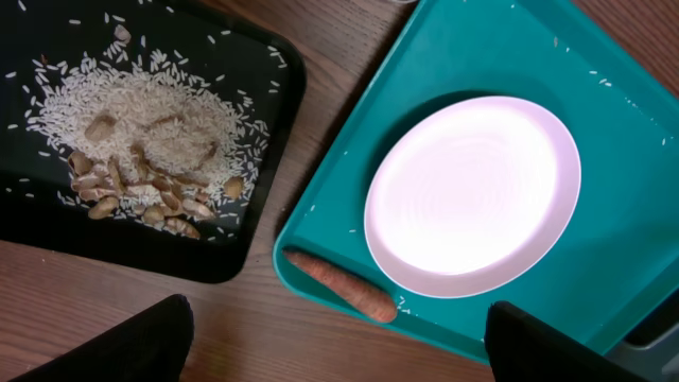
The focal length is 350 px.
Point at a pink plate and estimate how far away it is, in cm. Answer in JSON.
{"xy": [474, 187], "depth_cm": 29.7}
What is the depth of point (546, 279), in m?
0.362
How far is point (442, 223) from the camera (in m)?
0.307
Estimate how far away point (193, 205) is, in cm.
27.1
